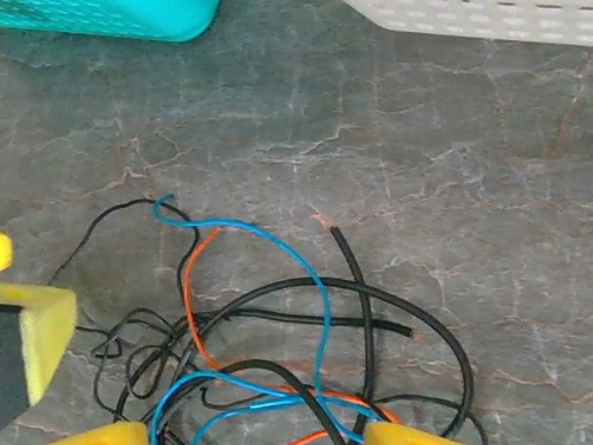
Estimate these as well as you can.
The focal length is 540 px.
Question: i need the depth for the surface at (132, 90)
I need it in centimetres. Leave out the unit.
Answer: 26.8

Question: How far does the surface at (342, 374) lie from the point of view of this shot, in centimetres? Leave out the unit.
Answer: 20.1

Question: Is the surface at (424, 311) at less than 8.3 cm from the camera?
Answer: nope

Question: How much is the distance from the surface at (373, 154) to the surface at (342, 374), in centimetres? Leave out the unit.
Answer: 8.6

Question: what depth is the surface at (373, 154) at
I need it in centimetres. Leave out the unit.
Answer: 21.7

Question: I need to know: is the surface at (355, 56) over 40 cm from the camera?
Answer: nope

